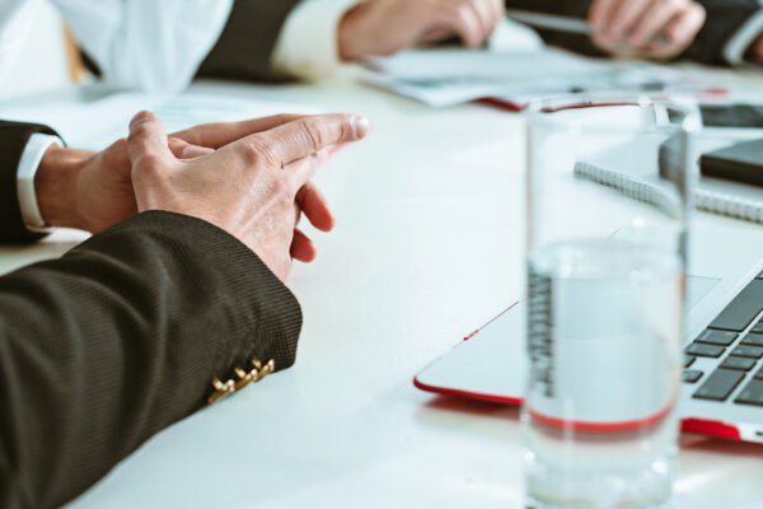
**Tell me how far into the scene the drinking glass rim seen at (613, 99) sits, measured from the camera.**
About 676 mm.

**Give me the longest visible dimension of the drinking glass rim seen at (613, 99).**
About 69 mm.

